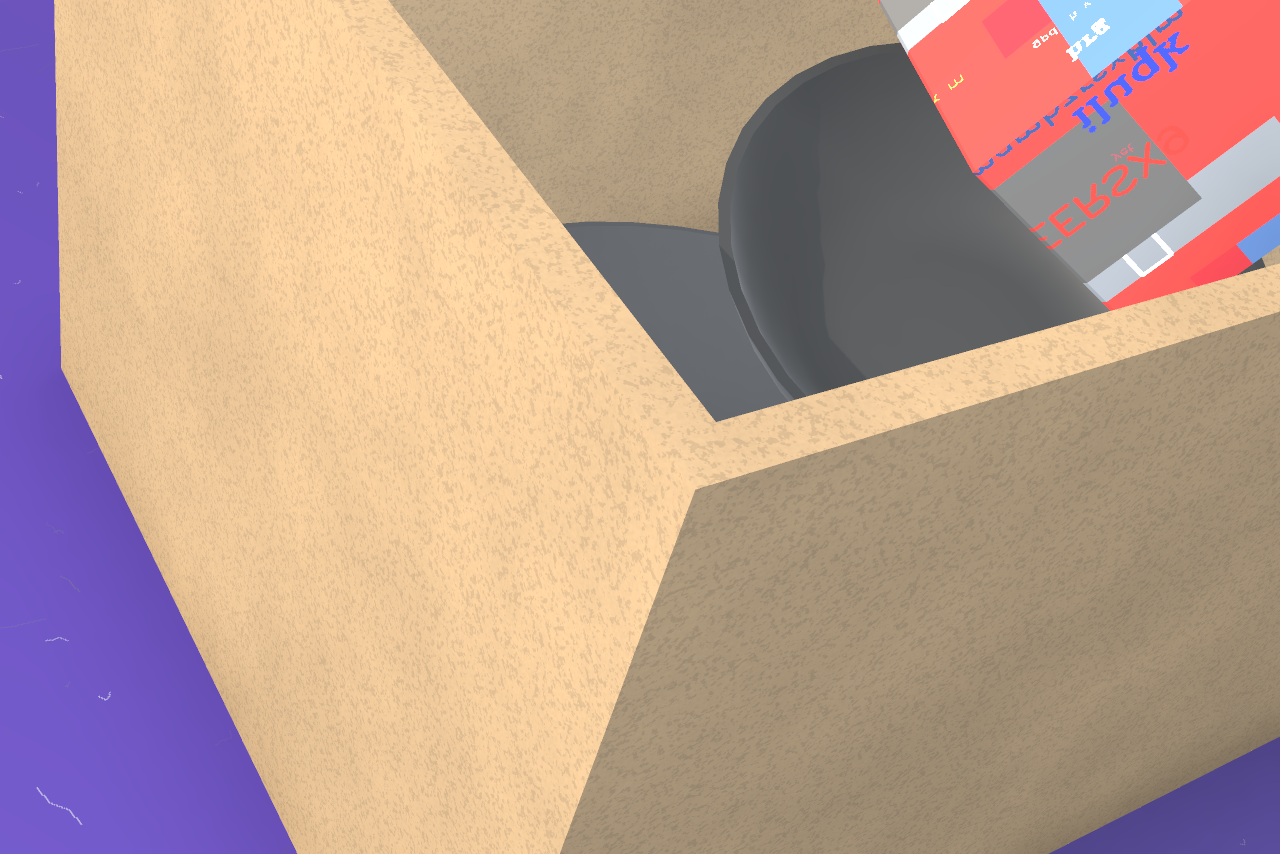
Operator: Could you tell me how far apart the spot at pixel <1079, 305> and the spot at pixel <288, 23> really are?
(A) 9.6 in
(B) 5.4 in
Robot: A
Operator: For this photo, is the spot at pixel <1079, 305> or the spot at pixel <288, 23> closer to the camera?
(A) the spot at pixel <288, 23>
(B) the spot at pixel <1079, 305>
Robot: A
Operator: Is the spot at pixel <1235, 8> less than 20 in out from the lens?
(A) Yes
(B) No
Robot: A
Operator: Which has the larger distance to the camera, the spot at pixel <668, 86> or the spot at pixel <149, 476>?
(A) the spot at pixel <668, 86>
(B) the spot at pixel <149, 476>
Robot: A
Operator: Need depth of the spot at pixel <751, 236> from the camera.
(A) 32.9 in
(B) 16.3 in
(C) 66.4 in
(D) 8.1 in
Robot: B
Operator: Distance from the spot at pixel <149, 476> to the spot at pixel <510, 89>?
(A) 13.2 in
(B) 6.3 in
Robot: B
